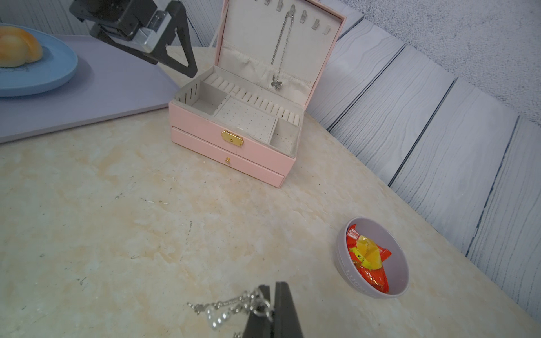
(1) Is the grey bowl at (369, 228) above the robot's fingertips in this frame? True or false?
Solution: True.
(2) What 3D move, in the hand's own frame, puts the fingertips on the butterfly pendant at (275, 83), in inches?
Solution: Go 0.5 in to the right, 3.0 in up and 16.0 in forward.
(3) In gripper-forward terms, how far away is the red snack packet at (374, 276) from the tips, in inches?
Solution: Looks like 5.3 in.
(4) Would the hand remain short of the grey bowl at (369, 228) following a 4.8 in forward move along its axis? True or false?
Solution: true
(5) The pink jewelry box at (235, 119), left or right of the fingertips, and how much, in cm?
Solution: 6.0 cm to the left, approximately.
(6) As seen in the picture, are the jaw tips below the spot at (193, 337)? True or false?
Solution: False.
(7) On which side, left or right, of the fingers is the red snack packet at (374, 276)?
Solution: From what I can see, right.
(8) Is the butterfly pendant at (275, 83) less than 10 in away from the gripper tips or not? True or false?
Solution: false
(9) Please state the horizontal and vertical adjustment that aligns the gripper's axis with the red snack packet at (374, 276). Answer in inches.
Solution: The in-plane displacement from the gripper axis to the red snack packet at (374, 276) amounts to 6.4 in to the right and 6.5 in down.
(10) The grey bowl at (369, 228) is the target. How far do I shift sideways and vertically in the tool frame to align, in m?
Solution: In the tool frame, pointing the fingers straight at the grey bowl at (369, 228) calls for a shift of 0.172 m to the right and 0.128 m down.
